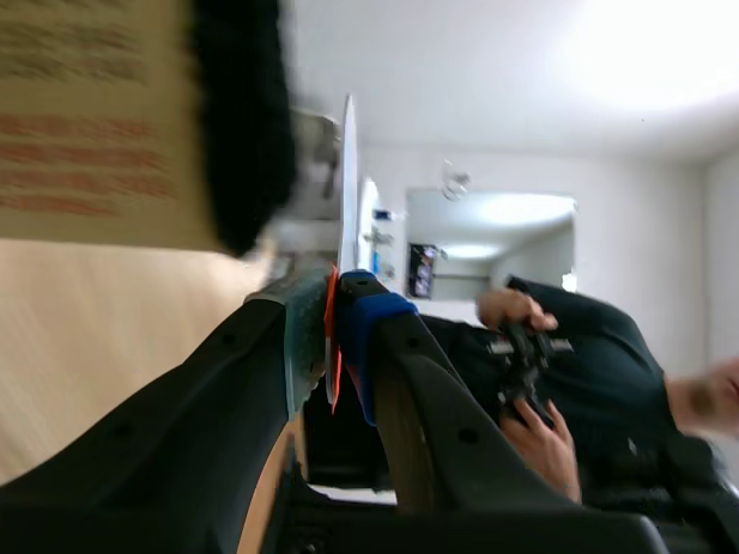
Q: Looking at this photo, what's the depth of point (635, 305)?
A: Approx. 242.5 centimetres
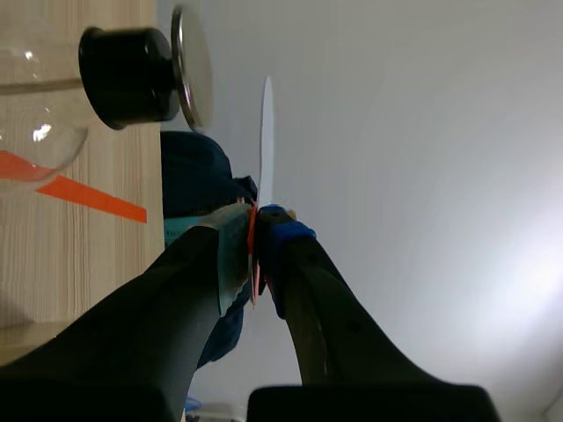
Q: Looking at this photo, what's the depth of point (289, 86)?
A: Approx. 93.7 centimetres
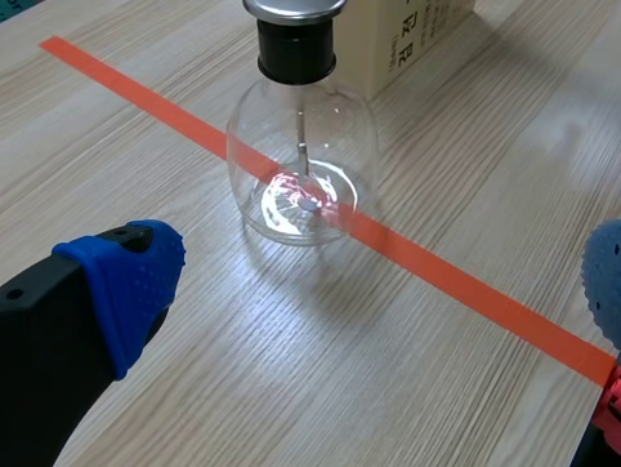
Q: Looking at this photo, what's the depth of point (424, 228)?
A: Approx. 33.5 centimetres
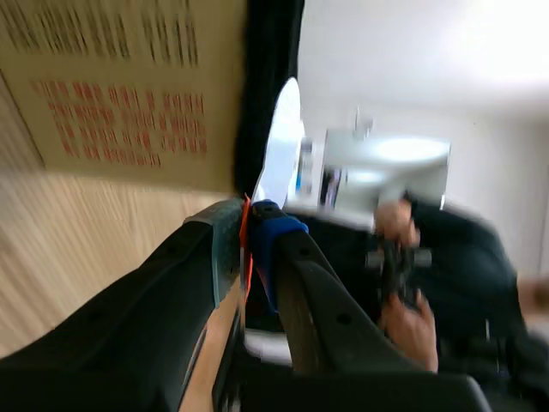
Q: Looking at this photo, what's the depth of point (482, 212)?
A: Approx. 237.9 centimetres
